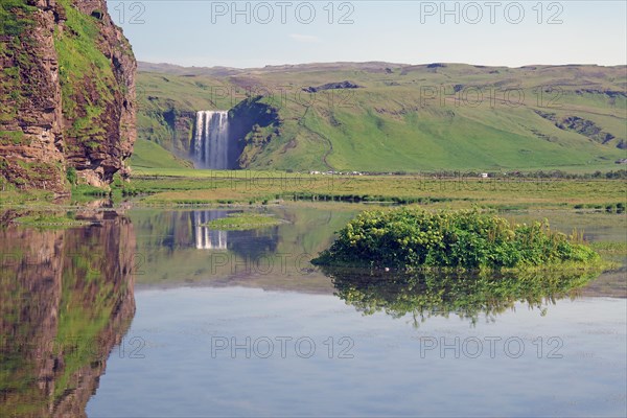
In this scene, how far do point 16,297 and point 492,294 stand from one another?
1615cm

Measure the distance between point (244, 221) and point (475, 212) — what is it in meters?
28.1

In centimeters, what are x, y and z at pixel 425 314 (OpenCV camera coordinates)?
(352, 329, 3244)

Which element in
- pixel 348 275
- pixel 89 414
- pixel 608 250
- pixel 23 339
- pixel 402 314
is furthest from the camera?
pixel 608 250

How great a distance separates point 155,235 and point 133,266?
16.1 m

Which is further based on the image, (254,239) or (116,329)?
(254,239)

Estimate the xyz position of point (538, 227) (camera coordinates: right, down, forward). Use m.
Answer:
(9.48, 0.77, 43.53)

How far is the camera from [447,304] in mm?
33844

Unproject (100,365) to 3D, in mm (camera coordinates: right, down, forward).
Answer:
(-5121, 3762, 24906)

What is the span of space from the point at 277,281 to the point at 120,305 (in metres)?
8.47

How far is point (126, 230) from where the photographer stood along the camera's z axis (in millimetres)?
62094

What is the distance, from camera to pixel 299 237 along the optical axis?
59.3 meters

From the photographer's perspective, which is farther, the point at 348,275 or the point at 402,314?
the point at 348,275

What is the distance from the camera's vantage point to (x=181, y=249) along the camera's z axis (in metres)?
52.7

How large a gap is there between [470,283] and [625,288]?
18.6 ft

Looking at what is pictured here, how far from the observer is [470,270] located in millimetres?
41562

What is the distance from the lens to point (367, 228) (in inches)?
1699

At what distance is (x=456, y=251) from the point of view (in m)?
41.9

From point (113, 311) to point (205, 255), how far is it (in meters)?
17.9

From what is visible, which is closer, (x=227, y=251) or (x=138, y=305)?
(x=138, y=305)

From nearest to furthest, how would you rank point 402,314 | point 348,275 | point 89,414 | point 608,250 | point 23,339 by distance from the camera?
point 89,414
point 23,339
point 402,314
point 348,275
point 608,250

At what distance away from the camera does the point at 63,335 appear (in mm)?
27891

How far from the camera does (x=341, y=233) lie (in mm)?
44188
